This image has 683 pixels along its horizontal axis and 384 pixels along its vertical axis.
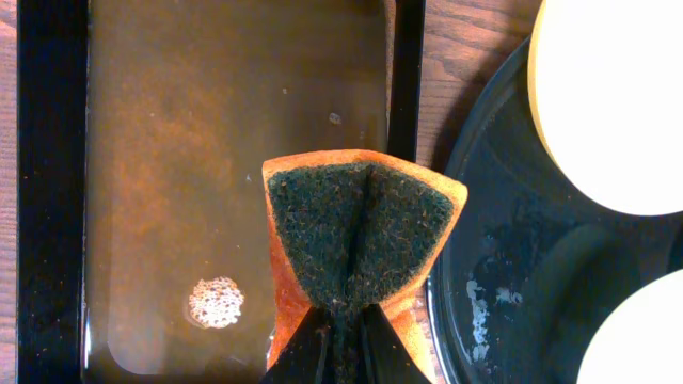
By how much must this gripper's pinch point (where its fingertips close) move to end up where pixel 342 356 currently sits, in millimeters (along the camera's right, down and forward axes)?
(0, 4, -15)

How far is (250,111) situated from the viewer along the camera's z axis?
202mm

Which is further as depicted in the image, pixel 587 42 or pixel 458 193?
pixel 587 42

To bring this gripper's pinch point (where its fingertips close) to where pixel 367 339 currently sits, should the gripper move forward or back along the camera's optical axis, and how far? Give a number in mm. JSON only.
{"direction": "back", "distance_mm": 26}

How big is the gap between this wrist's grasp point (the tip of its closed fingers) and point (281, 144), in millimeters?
131

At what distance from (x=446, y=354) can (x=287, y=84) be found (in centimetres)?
19.0

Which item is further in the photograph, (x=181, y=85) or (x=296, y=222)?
(x=181, y=85)

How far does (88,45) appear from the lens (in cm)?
18.9

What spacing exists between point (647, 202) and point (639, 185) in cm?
1.1

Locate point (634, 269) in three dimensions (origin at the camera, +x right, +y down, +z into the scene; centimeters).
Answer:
(19.7, 5.2, 23.3)

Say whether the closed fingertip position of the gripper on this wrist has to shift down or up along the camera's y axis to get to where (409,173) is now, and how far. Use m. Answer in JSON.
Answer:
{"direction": "up", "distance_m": 0.038}

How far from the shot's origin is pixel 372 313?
3.23 inches

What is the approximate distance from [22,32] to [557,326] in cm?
33.7

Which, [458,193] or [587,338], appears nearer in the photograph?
[458,193]

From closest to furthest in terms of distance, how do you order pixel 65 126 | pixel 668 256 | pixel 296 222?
pixel 296 222, pixel 65 126, pixel 668 256

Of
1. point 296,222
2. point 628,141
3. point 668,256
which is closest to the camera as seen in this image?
point 296,222

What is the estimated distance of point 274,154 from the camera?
20.4cm

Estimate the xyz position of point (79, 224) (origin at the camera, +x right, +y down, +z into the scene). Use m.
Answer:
(-0.147, 0.018, 0.191)

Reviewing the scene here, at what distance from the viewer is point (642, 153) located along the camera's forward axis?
21.5cm

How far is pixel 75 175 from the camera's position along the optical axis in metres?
0.185

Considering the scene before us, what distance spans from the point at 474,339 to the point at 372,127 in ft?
0.496

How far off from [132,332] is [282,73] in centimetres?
17.6

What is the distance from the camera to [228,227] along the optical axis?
0.205 meters

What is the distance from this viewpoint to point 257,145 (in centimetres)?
20.3

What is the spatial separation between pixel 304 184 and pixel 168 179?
15.2 cm

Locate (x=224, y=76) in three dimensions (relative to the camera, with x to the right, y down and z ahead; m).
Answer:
(-0.069, -0.067, 0.199)

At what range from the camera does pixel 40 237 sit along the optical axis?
0.166 metres
